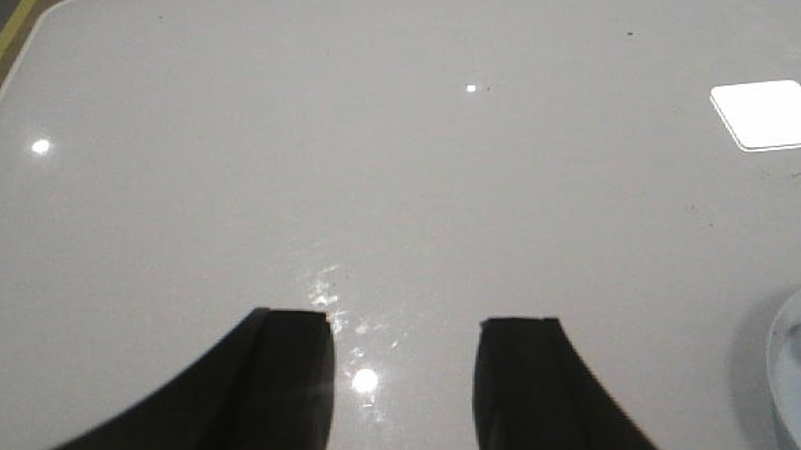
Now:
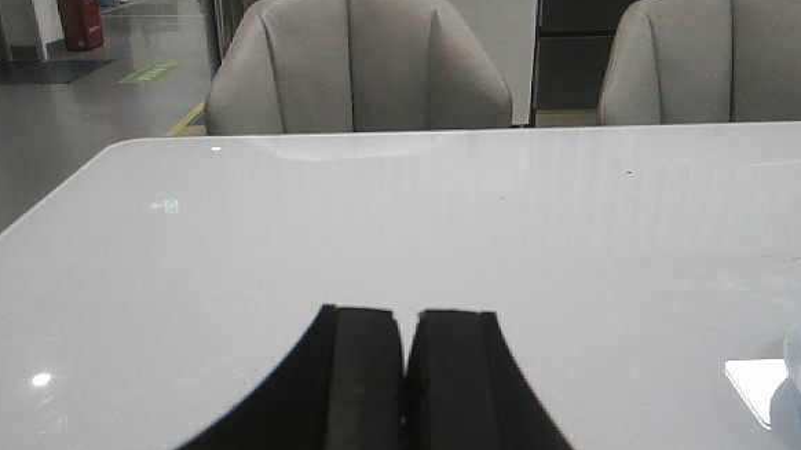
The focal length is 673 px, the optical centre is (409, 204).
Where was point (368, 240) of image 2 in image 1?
[347, 169]
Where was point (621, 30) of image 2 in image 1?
out of view
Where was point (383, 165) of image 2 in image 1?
[356, 38]
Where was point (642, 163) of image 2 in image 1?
[644, 17]
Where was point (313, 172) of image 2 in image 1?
[279, 54]
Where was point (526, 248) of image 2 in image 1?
[514, 174]
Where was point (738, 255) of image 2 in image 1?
[735, 173]
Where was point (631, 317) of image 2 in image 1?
[618, 276]
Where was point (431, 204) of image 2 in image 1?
[412, 104]
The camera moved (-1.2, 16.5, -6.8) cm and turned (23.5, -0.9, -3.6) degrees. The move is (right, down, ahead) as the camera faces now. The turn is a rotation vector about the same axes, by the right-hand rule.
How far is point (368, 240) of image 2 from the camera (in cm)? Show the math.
In image 1: (347, 169)
Lens distortion: small
Without the rotation = (347, 169) rotated by (-23.5, 0.9, 3.6) degrees = (347, 452)
Disparity in y = 452 - 240 = 212 px
Pixels from centre = 452 - 204 = 248 px
Depth = (focal length · move down - pixels from centre · move ahead) / disparity = (673 · 16.5 - 248 · (-6.8)) / 212 = (11104.5 - (-1686.4)) / 212 = 12790.9 / 212 = 60.3 cm
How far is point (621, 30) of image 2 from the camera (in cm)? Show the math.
In image 1: out of view, so can't triangulate
Depth ≈ 109.2 cm
